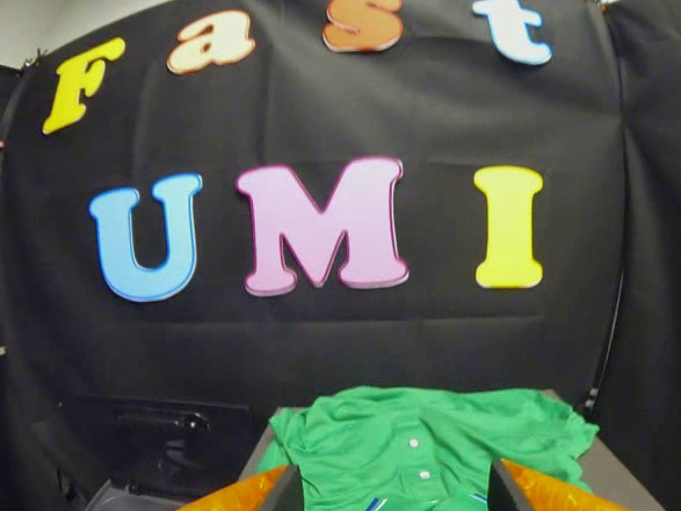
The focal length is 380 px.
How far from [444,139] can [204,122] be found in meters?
0.537

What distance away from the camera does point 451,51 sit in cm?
75.8

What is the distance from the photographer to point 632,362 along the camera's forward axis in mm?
687

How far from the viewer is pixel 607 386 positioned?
2.501 ft

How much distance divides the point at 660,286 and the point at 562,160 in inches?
16.05

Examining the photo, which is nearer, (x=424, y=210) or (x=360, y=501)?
(x=360, y=501)

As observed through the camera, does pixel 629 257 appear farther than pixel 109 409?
Yes

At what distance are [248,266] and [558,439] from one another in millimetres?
684

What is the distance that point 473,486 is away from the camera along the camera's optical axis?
25.3 cm

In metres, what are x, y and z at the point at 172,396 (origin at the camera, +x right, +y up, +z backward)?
(-0.433, -0.377, -0.820)

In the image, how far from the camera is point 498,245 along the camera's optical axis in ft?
2.567

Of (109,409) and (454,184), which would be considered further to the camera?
(454,184)

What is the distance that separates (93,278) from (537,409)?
3.203ft

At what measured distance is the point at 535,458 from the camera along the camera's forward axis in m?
0.262

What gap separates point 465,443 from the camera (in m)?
0.311

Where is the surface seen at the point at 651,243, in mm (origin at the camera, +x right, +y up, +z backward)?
(704, 65, -663)

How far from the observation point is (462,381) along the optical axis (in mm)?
802

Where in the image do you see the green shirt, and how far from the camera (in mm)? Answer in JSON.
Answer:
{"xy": [425, 467], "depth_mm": 287}
